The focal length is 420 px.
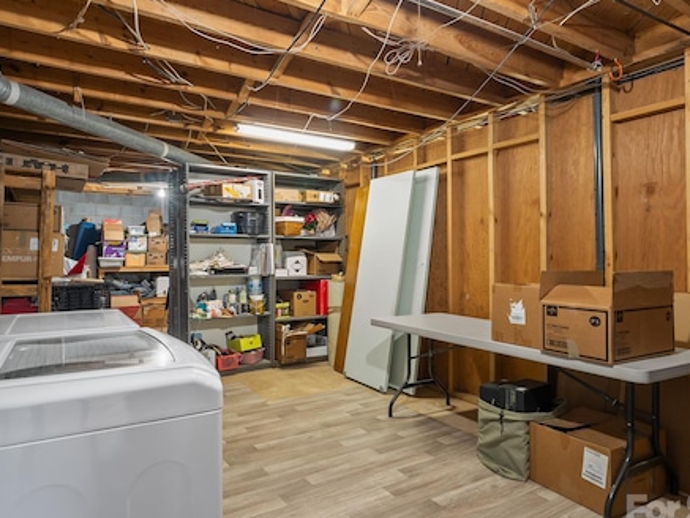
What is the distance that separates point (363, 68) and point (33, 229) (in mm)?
2567

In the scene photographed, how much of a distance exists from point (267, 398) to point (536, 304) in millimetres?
2205

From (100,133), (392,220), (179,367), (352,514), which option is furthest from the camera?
(392,220)

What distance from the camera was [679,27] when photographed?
2420 millimetres

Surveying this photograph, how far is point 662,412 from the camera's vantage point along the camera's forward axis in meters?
2.52

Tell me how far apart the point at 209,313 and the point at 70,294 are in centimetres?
133

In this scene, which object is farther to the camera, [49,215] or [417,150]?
[417,150]

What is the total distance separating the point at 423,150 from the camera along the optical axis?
4.15 meters

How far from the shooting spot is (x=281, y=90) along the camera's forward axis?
10.4ft

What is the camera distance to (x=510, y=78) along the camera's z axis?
3.17 meters

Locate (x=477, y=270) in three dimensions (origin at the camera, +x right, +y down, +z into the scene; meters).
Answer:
(1.06, 0.09, 3.68)

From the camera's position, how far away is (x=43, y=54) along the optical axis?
2.15 metres

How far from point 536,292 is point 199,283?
10.8 ft

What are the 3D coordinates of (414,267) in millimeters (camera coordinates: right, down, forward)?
(582, 72, 3867)

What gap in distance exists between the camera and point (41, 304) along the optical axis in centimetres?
271

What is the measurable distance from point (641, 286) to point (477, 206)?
5.72 ft

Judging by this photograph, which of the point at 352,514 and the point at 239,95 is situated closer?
the point at 352,514

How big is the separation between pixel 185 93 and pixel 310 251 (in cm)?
242

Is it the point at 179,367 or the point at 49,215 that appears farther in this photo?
the point at 49,215

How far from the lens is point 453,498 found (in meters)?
2.18

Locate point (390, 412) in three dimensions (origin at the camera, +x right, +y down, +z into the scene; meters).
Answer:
(0.31, 1.11, 3.17)

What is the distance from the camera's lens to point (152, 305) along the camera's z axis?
4.00 meters

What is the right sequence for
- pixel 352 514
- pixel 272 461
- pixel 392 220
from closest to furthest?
pixel 352 514
pixel 272 461
pixel 392 220
